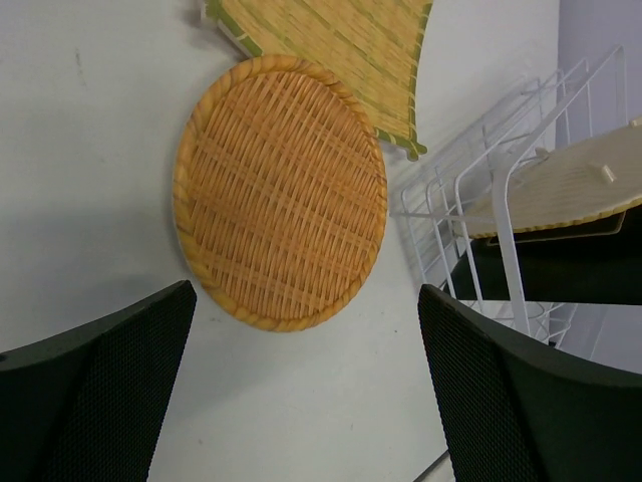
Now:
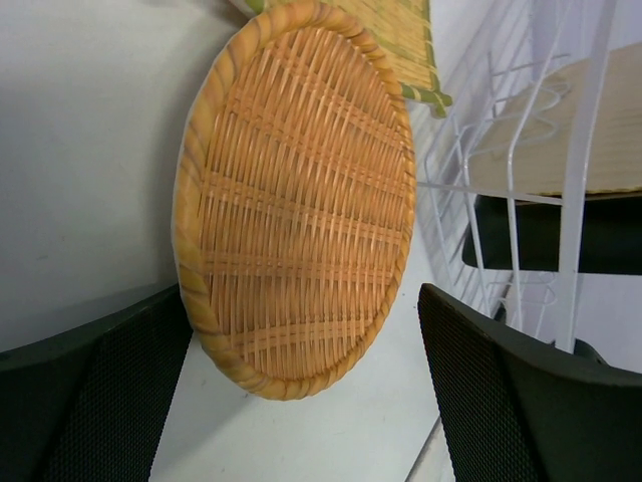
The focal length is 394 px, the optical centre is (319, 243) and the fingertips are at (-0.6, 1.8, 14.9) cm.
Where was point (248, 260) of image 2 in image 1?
[227, 207]
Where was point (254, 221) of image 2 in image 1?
[237, 184]
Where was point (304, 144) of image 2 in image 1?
[286, 148]
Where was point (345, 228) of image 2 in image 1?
[317, 222]
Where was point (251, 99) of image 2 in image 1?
[244, 105]
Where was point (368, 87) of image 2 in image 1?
[345, 123]
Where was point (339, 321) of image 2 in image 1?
[300, 290]
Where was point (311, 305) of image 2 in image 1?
[276, 266]
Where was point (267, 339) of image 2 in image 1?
[231, 269]
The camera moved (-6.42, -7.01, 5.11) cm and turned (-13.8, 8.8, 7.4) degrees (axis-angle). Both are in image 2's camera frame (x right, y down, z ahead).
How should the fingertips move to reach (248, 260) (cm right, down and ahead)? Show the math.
Match in image 1: (227, 207)
Lens distortion: small
Without the rotation = (227, 207) rotated by (13.8, -8.8, -7.4) degrees = (143, 121)
Shift in y = 121 − 260 = -139 px
Pixels from centre = 121 − 243 = -122 px
Depth = (focal length × move down − pixels from centre × move ahead) / shift = (394 × (-7.01) − (-122) × 5.11) / (-139) = (-2761.94 − (-623.42)) / (-139) = -2138.52 / (-139) = 15.4 cm
Right of the camera = (x − centre x) × depth / focal length = (248 − 319) × 15.4 / 394 = -2.8 cm
Down from the camera = (y − centre y) × depth / focal length = (260 − 243) × 15.4 / 394 = 0.7 cm
From the fingertips = (right, down, depth) − fingertips = (-2.8, 0.7, 15.4) − (-0.6, 1.8, 14.9) = (-2.2, -1.1, 0.5) cm
Between the fingers? maybe
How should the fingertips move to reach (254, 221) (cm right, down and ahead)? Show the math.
Match in image 1: (237, 184)
Lens distortion: small
Without the rotation = (237, 184) rotated by (13.8, -8.8, -7.4) degrees = (149, 93)
Shift in y = 93 − 221 = -128 px
Pixels from centre = 93 − 243 = -150 px
Depth = (focal length × move down − pixels from centre × move ahead) / shift = (394 × (-7.01) − (-150) × 5.11) / (-128) = (-2761.94 − (-766.5)) / (-128) = -1995.44 / (-128) = 15.6 cm
Right of the camera = (x − centre x) × depth / focal length = (254 − 319) × 15.6 / 394 = -2.6 cm
Down from the camera = (y − centre y) × depth / focal length = (221 − 243) × 15.6 / 394 = -0.9 cm
From the fingertips = (right, down, depth) − fingertips = (-2.6, -0.9, 15.6) − (-0.6, 1.8, 14.9) = (-2.0, -2.7, 0.7) cm
Between the fingers? no
